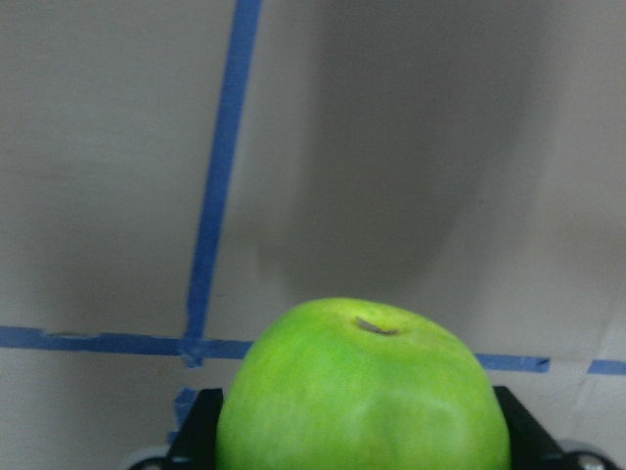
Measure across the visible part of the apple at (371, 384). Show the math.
Actual span: about 8.5 cm
Edge pixels: (232, 384), (490, 384)
Span in pixels = 490 - 232 = 258 px
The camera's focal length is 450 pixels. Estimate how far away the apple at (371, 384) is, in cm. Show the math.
Depth = focal length * actual span / span in pixels = 450 * 8.5 / 258 = 14.8 cm
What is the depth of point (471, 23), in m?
0.201
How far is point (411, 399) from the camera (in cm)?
13.6
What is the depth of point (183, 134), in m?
0.187
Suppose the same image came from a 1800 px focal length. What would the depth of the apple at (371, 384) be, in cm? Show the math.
Depth = focal length * actual span / span in pixels = 1800 * 8.5 / 258 = 59.3 cm
